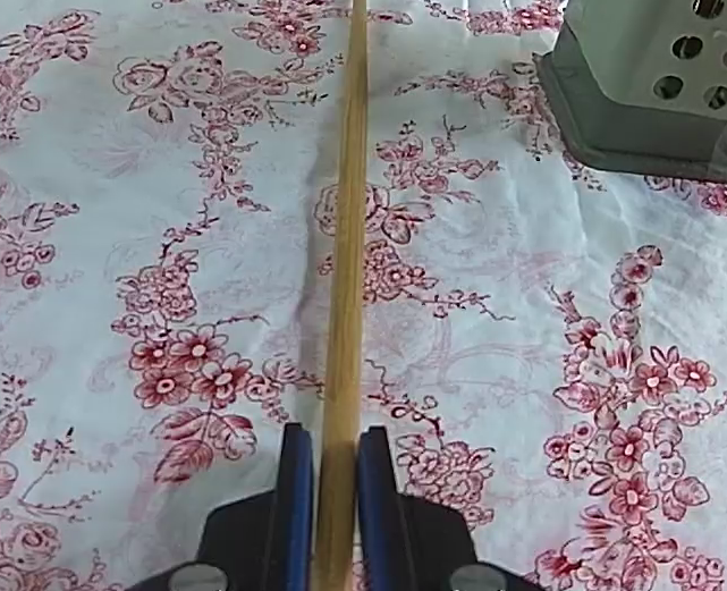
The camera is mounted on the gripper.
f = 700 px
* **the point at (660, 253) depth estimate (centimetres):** 17.9
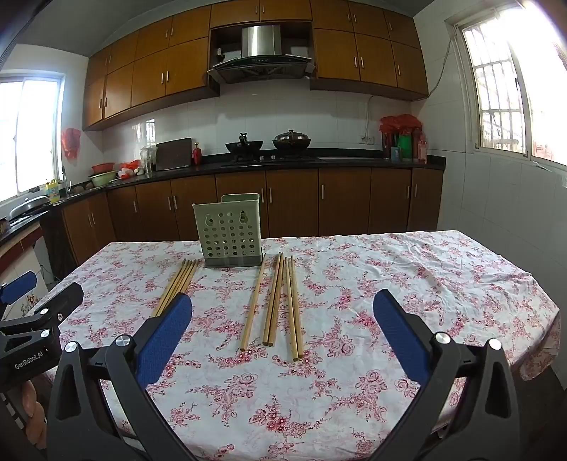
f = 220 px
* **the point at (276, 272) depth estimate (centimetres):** 42.0
